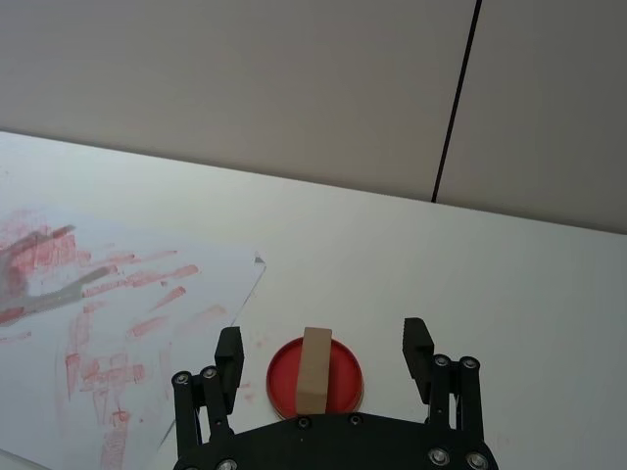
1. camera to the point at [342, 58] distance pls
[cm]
The point at [342, 58] sits about 36.0 centimetres away.
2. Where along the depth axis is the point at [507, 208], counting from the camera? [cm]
Maybe 39.5 centimetres.
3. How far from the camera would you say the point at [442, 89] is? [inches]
Depth: 13.7 inches.
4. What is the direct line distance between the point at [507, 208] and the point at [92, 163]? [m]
roughly 0.489 metres
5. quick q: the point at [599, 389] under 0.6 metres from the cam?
Yes.
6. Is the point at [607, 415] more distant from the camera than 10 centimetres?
Yes.
